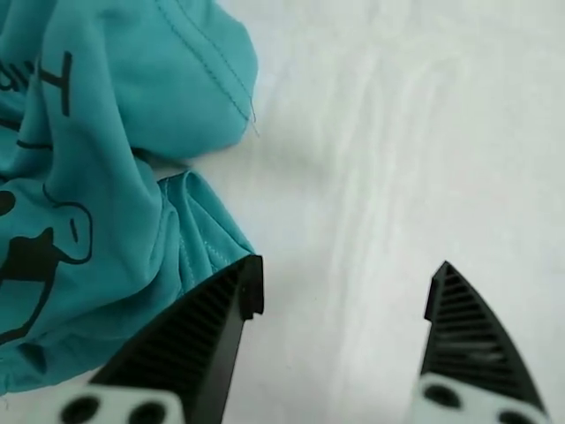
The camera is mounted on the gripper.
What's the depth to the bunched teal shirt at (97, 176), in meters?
Somewhere near 0.134 meters.

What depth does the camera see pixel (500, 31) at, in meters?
Roughly 0.147 meters from the viewpoint.

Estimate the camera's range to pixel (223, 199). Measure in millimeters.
Approximately 174 millimeters.

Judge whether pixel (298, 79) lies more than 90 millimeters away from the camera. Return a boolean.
True

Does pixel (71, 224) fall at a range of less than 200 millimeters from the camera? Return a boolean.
True

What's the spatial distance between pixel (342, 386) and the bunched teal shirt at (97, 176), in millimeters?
They're about 143 millimeters apart.

